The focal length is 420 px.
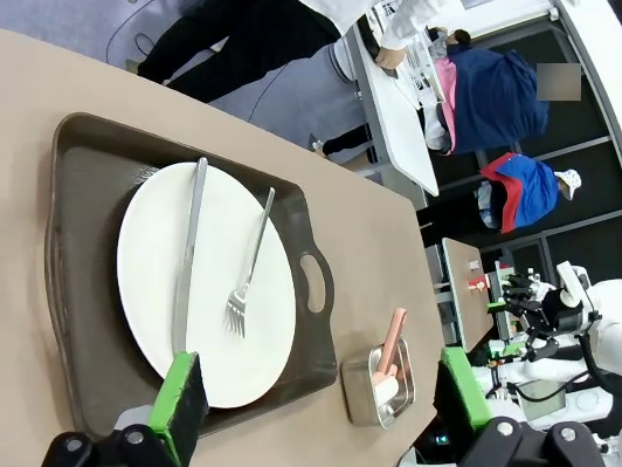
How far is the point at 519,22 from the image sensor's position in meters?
3.960

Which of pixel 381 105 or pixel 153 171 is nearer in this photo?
pixel 153 171

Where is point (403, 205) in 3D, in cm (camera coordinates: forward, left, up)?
(117.0, -26.0, 7.9)

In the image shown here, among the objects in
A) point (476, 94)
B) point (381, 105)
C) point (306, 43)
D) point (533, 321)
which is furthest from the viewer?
point (476, 94)

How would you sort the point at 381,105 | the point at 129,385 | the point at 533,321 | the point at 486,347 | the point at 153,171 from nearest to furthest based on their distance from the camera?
the point at 129,385, the point at 153,171, the point at 533,321, the point at 381,105, the point at 486,347

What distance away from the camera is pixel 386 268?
91.7 cm

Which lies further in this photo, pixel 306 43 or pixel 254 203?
pixel 306 43

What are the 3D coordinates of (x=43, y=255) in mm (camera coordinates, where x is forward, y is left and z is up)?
(290, 211, -16)

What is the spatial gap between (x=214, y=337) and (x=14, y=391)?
20.9 cm

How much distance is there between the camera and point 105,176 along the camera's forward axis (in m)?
0.363

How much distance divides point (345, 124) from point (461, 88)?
1314mm

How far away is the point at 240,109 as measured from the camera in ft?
6.839

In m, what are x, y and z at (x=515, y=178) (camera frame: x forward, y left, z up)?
(2.855, -1.492, 0.408)

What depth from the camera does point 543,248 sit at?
4.156 meters

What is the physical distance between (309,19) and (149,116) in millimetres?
725

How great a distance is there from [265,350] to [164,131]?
0.271 meters

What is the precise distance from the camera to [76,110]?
1.144 ft

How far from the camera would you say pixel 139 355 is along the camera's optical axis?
0.341 meters

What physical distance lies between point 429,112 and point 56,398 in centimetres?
220.5

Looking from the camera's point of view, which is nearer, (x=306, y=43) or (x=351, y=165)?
(x=306, y=43)

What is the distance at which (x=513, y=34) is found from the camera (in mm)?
4035

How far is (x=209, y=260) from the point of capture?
43.8cm

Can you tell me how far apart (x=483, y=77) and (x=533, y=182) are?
117.8 cm
